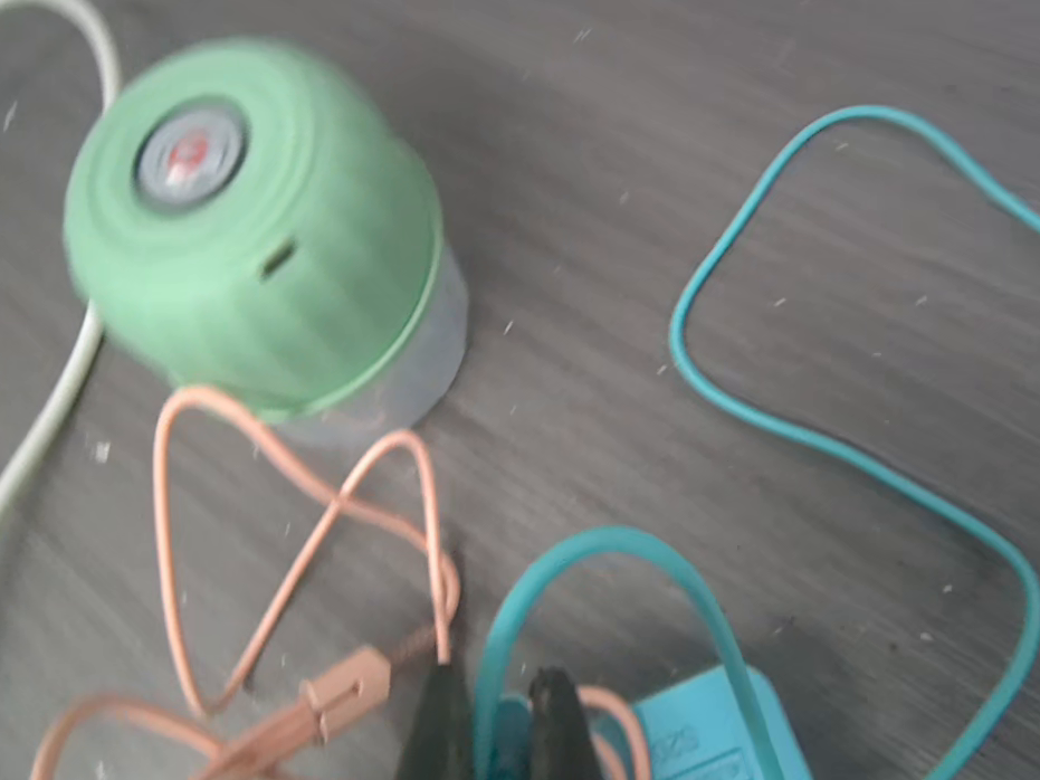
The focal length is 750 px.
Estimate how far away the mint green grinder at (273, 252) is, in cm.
17.4
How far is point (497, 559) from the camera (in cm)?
23.3
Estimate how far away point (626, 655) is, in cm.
21.7
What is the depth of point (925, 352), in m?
0.237
